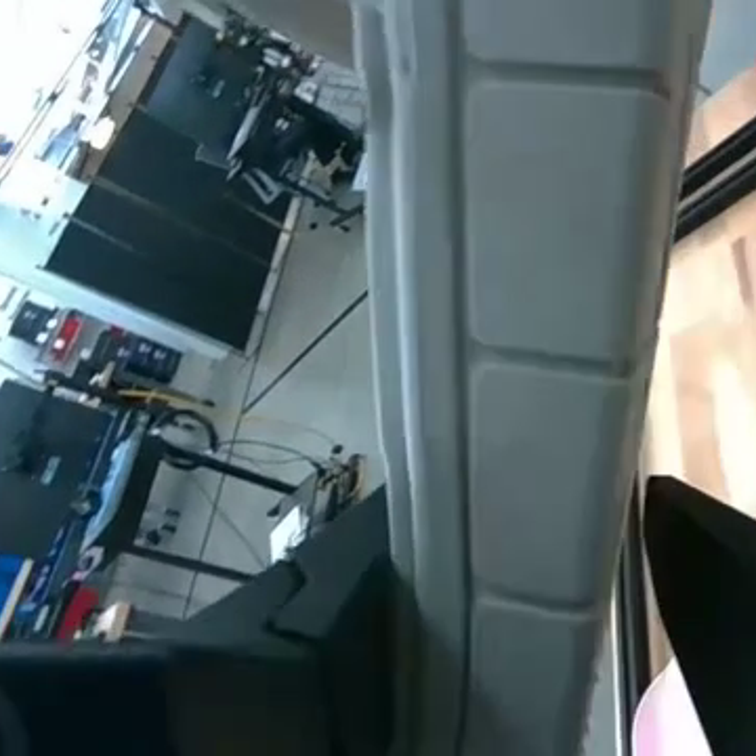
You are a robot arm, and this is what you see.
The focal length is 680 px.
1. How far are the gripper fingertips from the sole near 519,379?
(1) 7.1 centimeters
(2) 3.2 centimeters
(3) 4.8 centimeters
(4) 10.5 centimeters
(3) 4.8 centimeters
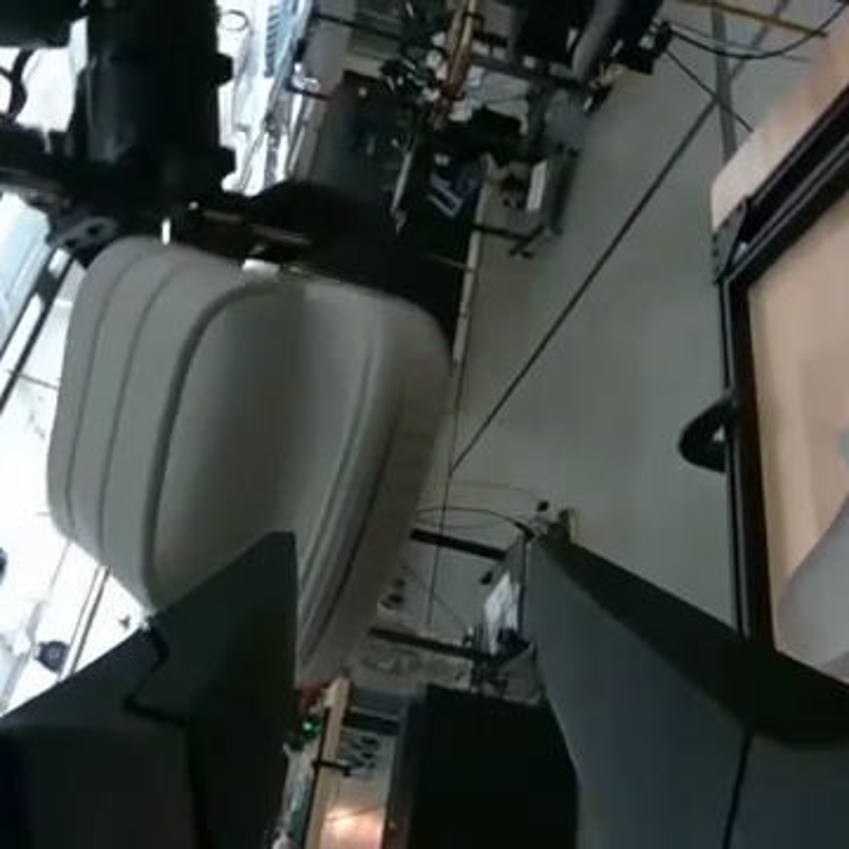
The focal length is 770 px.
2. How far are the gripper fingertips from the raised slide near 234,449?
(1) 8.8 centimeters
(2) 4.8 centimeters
(1) 8.8 centimeters
